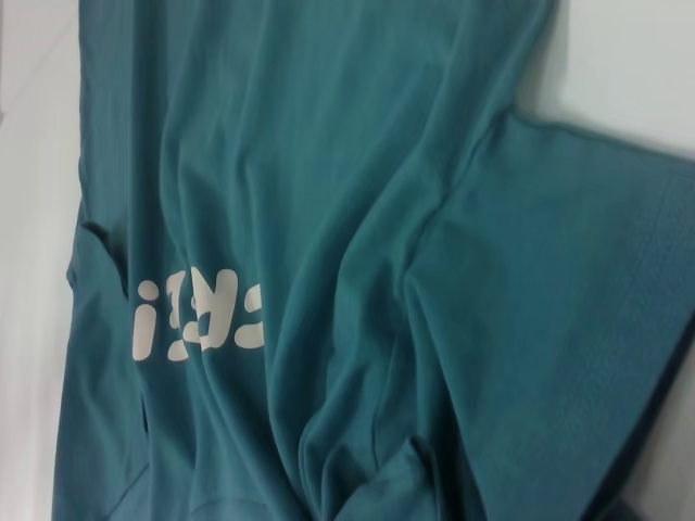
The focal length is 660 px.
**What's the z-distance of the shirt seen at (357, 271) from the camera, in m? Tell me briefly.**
It's roughly 0.270 m from the lens.

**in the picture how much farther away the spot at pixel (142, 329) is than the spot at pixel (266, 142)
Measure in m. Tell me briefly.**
The spot at pixel (142, 329) is 0.074 m farther back.

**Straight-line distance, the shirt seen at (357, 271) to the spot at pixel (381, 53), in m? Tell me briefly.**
The distance is about 0.093 m.

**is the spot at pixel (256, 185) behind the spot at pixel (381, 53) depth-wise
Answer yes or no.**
yes

